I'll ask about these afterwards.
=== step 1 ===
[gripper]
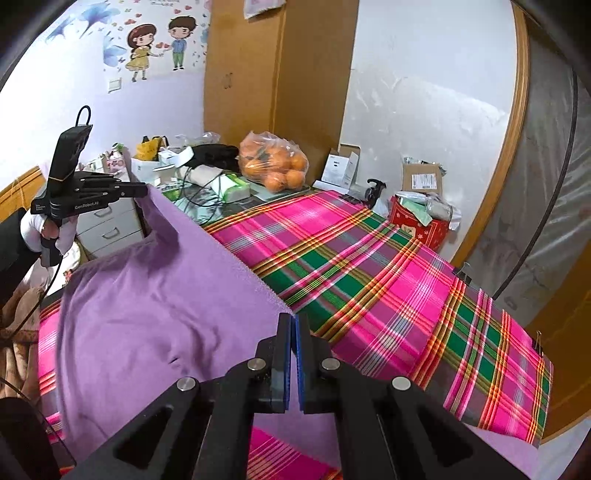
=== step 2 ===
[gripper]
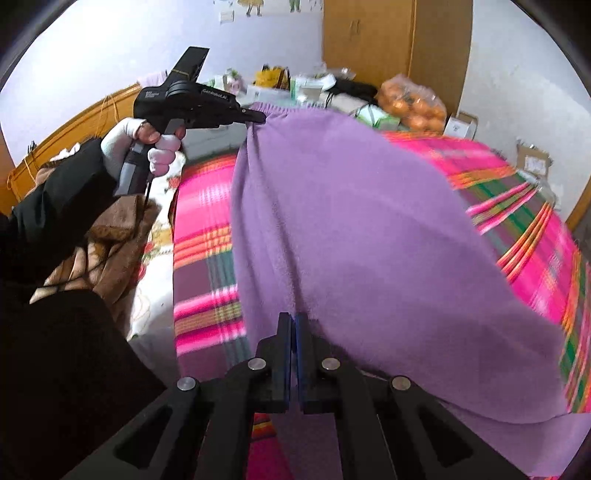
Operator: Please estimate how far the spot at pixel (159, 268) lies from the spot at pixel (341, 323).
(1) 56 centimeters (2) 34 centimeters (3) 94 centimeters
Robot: 1
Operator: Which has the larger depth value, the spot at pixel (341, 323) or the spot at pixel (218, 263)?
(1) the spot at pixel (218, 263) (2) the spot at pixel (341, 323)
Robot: 1
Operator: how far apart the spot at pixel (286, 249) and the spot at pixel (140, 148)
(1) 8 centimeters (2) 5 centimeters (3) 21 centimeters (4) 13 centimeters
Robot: 3
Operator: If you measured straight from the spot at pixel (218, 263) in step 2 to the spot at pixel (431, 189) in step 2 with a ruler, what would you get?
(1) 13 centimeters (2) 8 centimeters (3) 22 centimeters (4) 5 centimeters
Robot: 3
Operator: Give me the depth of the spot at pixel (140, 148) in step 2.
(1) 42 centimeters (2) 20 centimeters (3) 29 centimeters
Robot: 2
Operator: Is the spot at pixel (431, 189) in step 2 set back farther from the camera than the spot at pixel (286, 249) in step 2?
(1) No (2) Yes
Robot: 2
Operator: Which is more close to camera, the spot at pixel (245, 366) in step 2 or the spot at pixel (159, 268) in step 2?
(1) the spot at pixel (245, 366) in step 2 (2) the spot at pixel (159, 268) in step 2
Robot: 1
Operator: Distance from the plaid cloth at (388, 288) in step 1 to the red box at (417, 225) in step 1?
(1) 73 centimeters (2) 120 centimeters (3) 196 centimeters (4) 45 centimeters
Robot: 1
